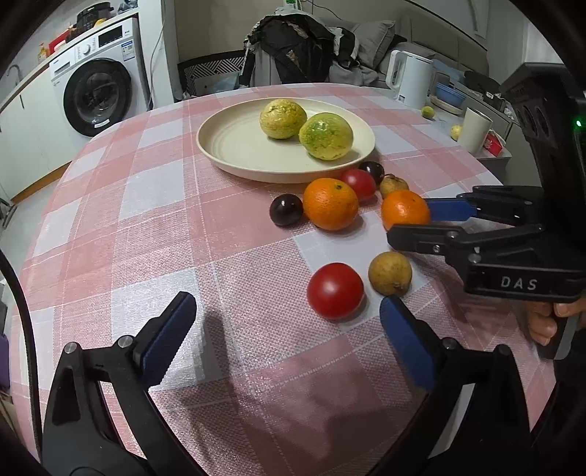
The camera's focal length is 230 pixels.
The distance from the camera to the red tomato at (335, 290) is 0.113 m.
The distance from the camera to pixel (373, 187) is 0.177 m.
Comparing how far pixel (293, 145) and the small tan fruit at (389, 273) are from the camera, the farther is pixel (293, 145).
